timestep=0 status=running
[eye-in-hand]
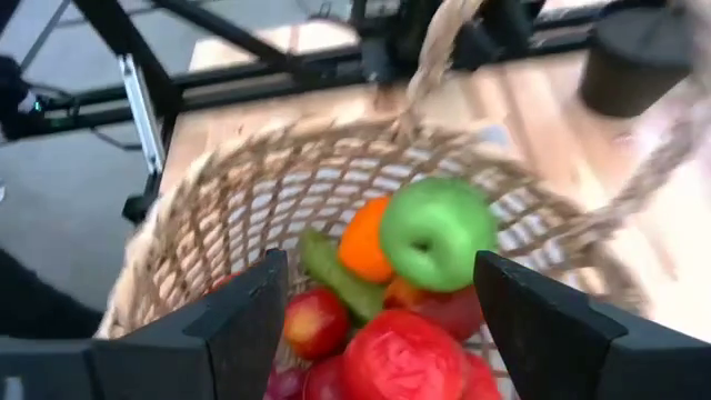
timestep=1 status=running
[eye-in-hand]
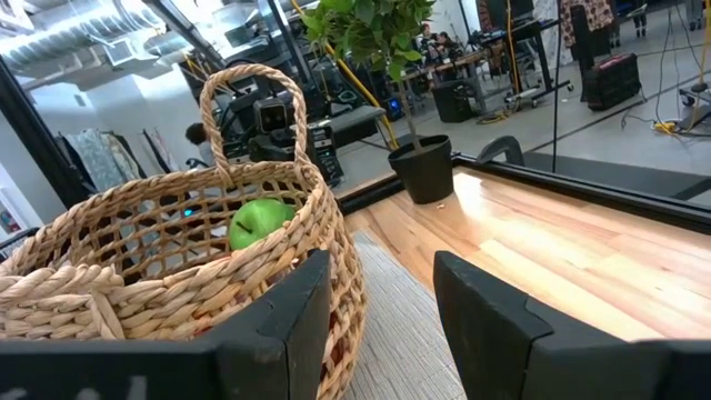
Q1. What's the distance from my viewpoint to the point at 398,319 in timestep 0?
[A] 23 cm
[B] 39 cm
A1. A

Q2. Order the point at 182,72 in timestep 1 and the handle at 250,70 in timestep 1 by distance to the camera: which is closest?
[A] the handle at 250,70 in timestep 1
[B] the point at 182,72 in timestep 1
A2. A

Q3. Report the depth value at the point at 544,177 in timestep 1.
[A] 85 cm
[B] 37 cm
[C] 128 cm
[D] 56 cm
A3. D

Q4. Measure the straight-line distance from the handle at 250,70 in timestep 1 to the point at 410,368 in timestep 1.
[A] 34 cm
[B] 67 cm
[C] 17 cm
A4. A

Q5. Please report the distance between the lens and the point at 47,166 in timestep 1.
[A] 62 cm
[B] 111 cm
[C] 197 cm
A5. A

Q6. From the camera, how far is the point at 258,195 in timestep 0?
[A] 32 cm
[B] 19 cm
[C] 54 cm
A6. A

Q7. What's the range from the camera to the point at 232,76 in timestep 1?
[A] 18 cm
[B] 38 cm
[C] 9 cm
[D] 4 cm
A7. B

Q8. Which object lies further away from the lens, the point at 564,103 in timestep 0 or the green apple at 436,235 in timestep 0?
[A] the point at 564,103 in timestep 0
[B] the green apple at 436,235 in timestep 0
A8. A

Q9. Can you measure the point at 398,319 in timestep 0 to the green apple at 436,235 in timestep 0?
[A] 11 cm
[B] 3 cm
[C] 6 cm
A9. C

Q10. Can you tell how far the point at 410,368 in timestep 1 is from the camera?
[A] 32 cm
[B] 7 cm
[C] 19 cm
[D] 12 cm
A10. A

